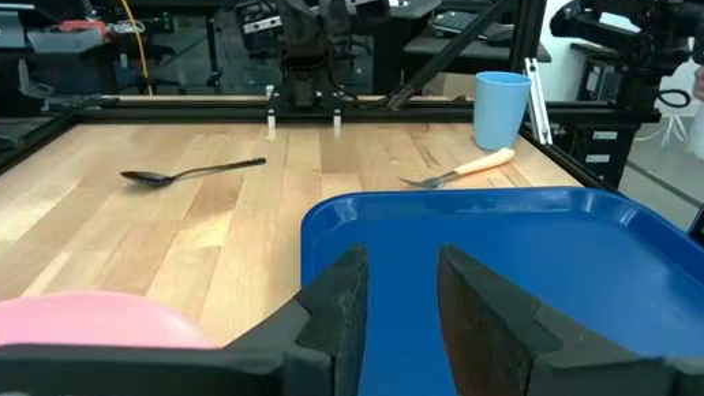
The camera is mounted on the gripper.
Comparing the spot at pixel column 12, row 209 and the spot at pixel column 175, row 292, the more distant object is the spot at pixel column 12, row 209.
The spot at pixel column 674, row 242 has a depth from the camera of 16 in.
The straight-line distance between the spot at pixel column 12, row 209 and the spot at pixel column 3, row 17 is 95 in.
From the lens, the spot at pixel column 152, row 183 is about 21 in away.
